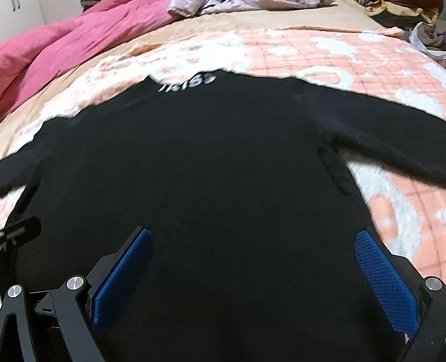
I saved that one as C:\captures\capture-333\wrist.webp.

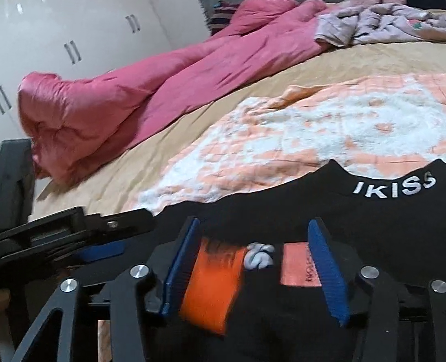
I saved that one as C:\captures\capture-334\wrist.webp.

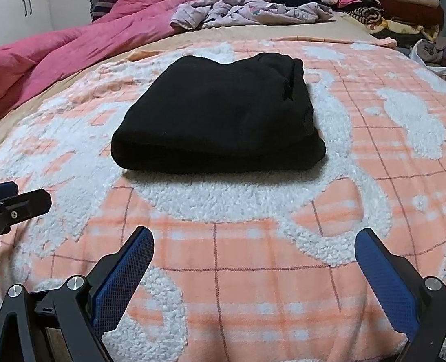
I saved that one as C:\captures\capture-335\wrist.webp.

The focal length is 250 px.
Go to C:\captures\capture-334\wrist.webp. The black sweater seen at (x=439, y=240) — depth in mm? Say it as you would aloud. one hundred forty-nine millimetres
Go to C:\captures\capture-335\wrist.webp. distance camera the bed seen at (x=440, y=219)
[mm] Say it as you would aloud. one hundred forty-eight millimetres
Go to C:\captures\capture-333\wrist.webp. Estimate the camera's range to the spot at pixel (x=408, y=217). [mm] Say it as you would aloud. one hundred eighty millimetres
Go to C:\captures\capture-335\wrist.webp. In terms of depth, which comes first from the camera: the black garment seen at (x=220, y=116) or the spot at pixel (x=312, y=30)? the black garment seen at (x=220, y=116)
